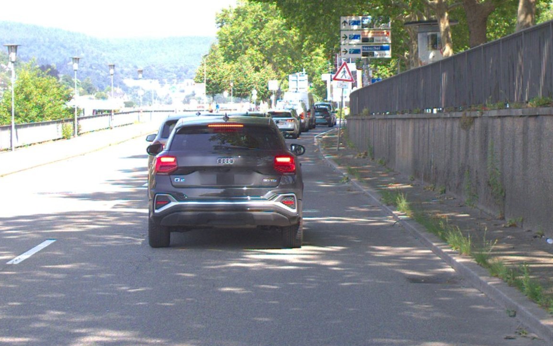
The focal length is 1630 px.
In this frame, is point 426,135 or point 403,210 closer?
point 403,210

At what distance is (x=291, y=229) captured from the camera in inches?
730

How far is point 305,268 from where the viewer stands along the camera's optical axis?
655 inches

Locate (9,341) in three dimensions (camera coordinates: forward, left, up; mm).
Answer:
(11138, 1819, -1139)

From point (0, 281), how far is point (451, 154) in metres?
16.1

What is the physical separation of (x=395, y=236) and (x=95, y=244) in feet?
12.8

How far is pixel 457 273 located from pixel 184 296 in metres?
3.36

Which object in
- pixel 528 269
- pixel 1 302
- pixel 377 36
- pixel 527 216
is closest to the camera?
pixel 1 302

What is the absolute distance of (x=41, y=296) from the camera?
13833mm

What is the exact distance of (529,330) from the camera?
463 inches

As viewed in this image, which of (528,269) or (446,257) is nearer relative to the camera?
(528,269)

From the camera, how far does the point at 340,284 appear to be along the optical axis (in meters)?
15.0

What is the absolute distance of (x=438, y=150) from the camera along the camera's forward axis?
32538mm

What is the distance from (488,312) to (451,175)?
1709 cm

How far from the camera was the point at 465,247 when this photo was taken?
57.2 feet

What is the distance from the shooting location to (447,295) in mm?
14108

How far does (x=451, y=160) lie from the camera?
30.0 metres

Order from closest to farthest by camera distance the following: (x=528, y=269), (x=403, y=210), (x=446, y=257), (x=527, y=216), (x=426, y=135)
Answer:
1. (x=528, y=269)
2. (x=446, y=257)
3. (x=527, y=216)
4. (x=403, y=210)
5. (x=426, y=135)

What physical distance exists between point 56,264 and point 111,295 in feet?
9.66

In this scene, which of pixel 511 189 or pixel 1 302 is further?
pixel 511 189

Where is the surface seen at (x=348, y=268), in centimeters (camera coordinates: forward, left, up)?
(1657, -73, -96)

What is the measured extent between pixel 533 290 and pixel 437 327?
4.41 feet

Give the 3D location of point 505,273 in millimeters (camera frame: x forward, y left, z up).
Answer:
(14350, -2015, -884)
